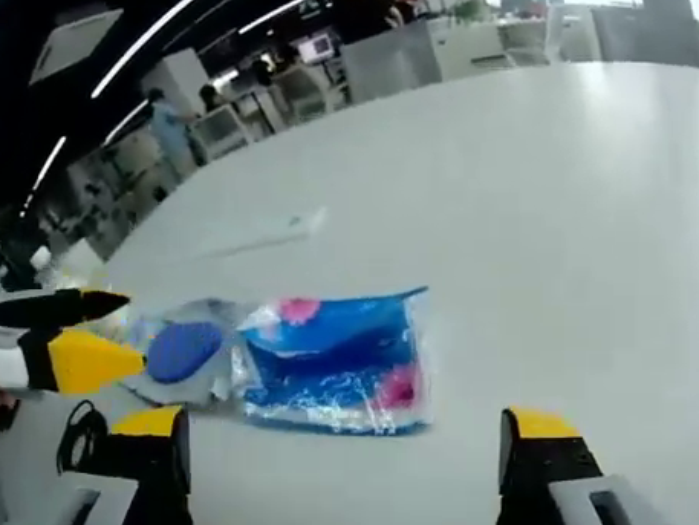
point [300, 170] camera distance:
0.563 metres
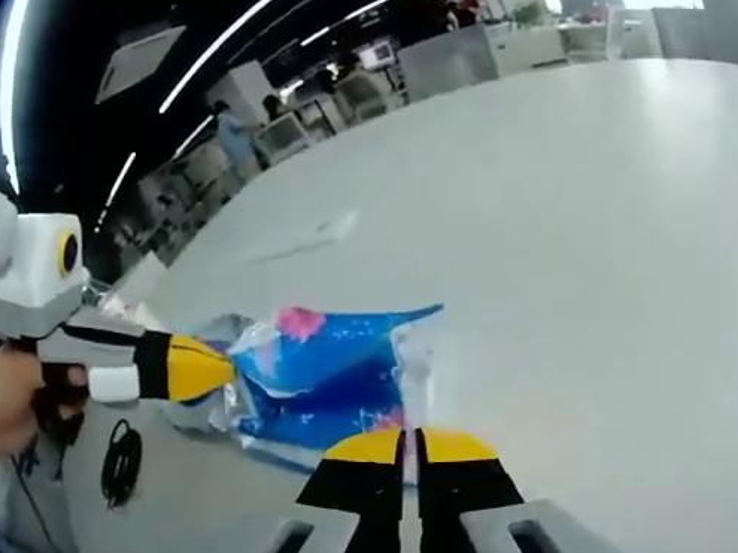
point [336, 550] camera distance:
0.045 metres
